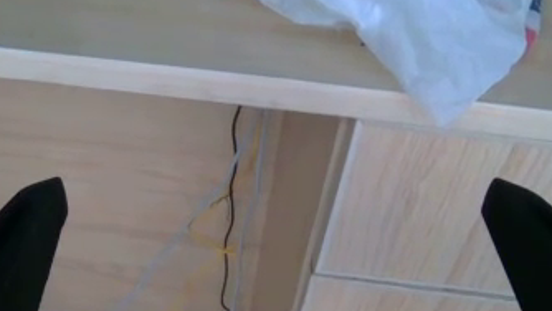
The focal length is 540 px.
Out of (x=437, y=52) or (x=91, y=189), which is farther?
(x=91, y=189)

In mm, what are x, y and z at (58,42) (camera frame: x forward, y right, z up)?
(296, -117, 60)

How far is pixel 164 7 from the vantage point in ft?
1.14

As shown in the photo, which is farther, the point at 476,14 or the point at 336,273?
the point at 336,273

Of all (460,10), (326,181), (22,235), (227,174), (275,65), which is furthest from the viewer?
(227,174)

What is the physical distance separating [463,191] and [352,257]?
85 millimetres

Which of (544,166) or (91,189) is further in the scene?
(91,189)

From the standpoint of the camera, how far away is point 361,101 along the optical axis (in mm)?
295

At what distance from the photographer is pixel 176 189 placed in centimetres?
93.8

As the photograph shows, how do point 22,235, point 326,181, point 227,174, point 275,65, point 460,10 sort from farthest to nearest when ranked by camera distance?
point 227,174 → point 326,181 → point 275,65 → point 460,10 → point 22,235

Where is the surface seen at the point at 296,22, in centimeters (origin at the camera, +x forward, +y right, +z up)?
(34.7, 1.2, 8.0)

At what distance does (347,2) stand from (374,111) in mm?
61

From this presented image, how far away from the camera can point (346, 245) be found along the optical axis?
36.6cm

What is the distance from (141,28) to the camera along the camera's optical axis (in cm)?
32.0

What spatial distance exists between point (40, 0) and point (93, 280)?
33.90 inches

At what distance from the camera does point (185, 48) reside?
305mm

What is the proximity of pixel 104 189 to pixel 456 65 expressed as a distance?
78.8cm

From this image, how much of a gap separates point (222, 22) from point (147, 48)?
0.185ft

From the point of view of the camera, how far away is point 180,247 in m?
1.02

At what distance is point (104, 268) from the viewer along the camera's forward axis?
1066 millimetres

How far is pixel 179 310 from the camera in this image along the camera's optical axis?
44.53 inches

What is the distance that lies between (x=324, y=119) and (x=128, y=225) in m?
0.70

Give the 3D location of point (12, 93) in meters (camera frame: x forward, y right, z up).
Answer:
(0.840, -0.409, 0.095)
